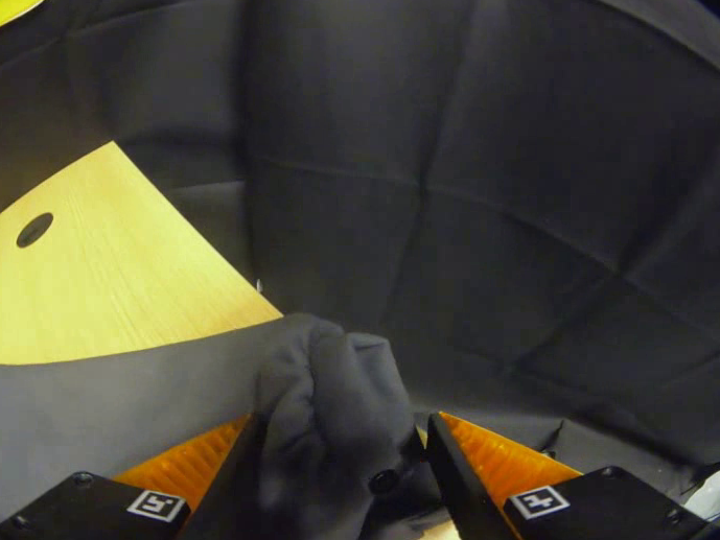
### How far is the spot at [355, 46] from me, looking through this camera? [centimeters]
around 26.9 centimeters

### Could you estimate how far the spot at [482, 181] is from the camera? [centimeters]
around 36.1 centimeters

### Verify: the spot at [175, 156] has smaller depth from the camera than the spot at [264, 46]. Answer yes or no.
no

### I need to know which of the spot at [152, 130] and the spot at [121, 80] is farther from the camera.
the spot at [152, 130]

### So how far away from us is the spot at [257, 140] in this picture? [centimeters]
around 39.7 centimeters

